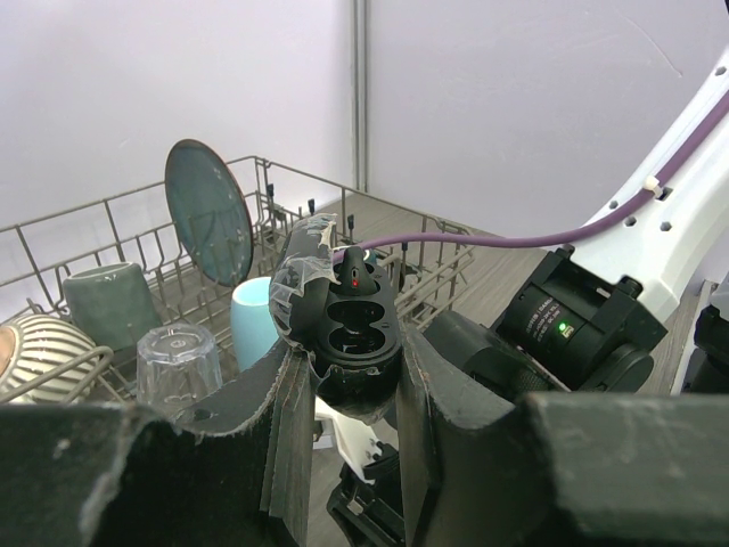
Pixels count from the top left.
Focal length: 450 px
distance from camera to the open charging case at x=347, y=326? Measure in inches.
Its depth is about 4.7 in.
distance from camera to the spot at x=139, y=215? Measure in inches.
Its depth is about 27.2 in.
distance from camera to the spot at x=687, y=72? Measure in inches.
Its depth is about 24.5 in.
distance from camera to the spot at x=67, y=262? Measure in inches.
Its depth is about 24.0 in.
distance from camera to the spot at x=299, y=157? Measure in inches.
Its depth is about 36.6 in.
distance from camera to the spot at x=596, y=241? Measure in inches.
Its depth is about 10.4 in.
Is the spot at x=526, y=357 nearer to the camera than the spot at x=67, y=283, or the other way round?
The nearer one is the spot at x=526, y=357.
